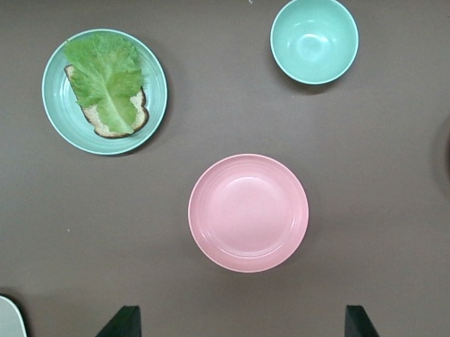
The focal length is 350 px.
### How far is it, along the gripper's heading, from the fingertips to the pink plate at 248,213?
0.418m more.

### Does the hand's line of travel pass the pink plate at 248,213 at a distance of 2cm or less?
nope

